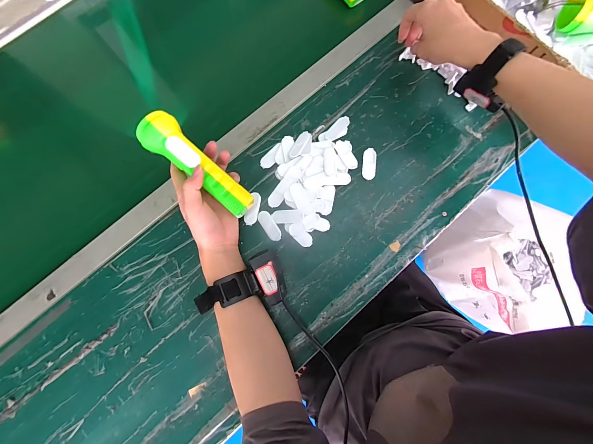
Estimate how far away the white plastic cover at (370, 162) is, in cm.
41.6
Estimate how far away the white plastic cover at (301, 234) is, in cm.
39.4
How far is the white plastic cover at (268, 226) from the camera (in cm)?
39.7
